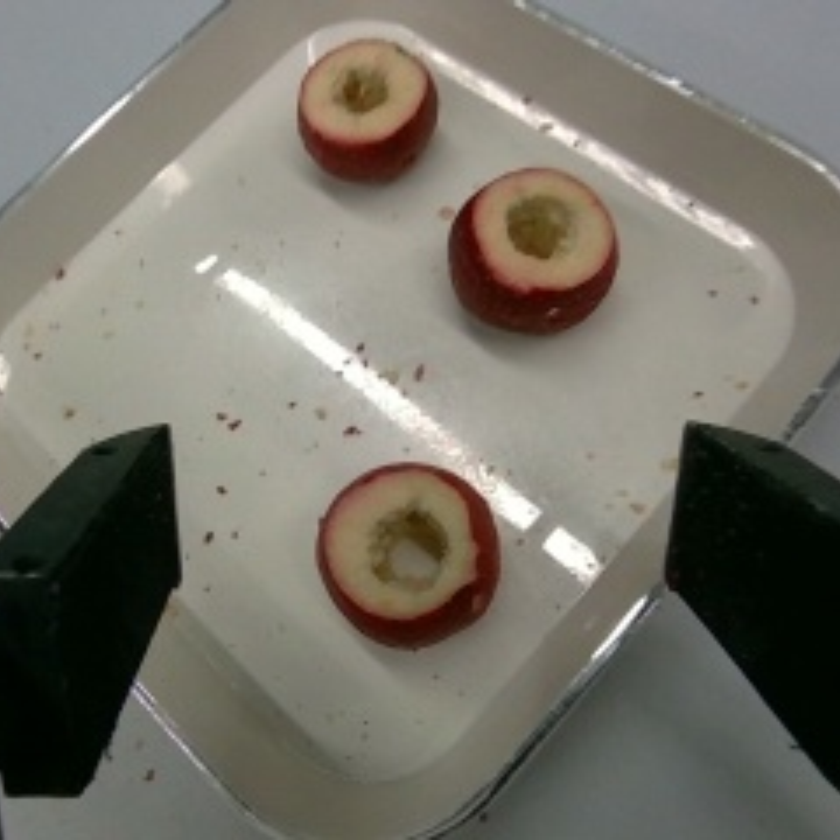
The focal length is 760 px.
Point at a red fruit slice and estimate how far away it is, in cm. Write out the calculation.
Position in the image: (404, 544)
Edge pixels: (409, 463), (409, 645)
Apparent size = 645 - 463 = 182 px
Physical size ≈ 2.9 cm
Depth = focal length * physical size / apparent size = 760 * 2.9 / 182 = 12.1 cm
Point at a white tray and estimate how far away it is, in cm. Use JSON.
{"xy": [201, 288], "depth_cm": 16.9}
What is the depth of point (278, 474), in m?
0.151
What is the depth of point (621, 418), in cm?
14.3
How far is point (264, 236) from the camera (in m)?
0.170
